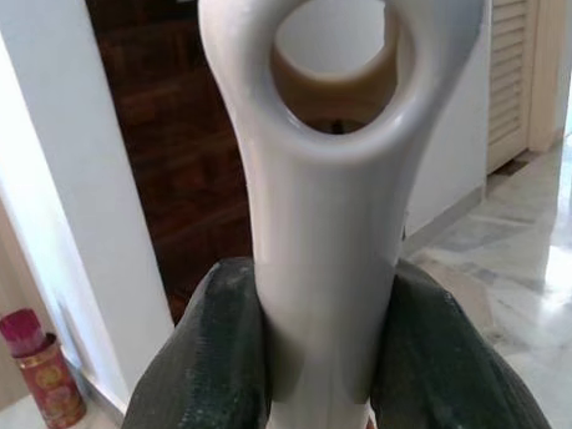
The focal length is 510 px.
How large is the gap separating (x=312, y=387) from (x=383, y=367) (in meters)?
0.012

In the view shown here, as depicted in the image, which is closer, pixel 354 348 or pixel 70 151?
pixel 354 348

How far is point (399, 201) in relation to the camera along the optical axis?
6.5 centimetres

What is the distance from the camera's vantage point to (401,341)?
0.237ft

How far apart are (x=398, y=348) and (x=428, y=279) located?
0.014 metres

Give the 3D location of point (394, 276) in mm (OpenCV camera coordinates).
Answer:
(16, 9, 76)

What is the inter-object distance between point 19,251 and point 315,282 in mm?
1289

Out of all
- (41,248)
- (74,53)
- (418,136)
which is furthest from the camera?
(41,248)

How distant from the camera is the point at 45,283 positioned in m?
1.127

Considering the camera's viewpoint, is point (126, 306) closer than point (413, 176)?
No

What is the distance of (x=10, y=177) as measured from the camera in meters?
0.970

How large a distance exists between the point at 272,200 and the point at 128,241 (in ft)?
2.976

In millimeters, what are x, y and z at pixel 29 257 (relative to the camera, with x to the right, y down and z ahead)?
(-587, 99, 1148)

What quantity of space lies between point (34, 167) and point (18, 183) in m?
0.134

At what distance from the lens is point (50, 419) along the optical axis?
1.129 meters

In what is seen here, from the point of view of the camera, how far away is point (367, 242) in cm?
6.5

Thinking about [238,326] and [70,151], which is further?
[70,151]

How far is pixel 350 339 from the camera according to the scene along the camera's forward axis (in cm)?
7.5

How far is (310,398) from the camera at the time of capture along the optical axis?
83 mm

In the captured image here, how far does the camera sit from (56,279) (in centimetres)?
102.7

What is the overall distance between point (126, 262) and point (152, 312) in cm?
12.4

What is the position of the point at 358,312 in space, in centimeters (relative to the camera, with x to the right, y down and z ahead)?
(1.0, 1.4, 7.2)

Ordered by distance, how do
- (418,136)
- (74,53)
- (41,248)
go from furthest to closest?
(41,248) → (74,53) → (418,136)
